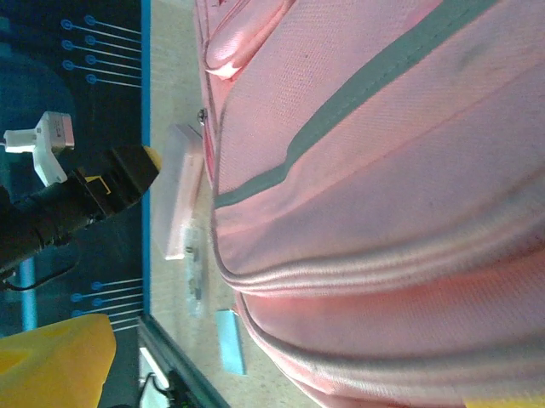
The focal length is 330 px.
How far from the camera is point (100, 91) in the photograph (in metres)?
0.671

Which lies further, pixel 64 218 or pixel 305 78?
pixel 64 218

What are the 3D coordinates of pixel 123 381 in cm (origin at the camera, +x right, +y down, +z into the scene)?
(-35.1, 40.5, 76.8)

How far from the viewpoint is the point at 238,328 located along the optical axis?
15.56 inches

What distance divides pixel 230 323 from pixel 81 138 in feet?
1.646

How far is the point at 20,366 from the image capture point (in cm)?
6.4

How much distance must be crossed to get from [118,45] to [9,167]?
31.7 centimetres

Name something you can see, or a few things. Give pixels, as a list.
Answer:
- backpack (383, 170)

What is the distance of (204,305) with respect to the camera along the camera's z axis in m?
0.475

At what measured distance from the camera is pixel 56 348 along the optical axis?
0.073 m

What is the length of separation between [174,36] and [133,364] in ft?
2.333

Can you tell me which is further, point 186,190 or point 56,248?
point 56,248

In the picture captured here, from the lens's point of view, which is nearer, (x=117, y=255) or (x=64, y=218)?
(x=64, y=218)

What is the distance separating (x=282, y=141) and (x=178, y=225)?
1.125 ft

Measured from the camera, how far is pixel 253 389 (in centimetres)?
38.1

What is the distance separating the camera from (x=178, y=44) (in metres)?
0.521

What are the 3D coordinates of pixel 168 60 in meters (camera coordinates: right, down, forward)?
(-0.178, -0.248, 0.558)

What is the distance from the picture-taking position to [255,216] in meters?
0.200
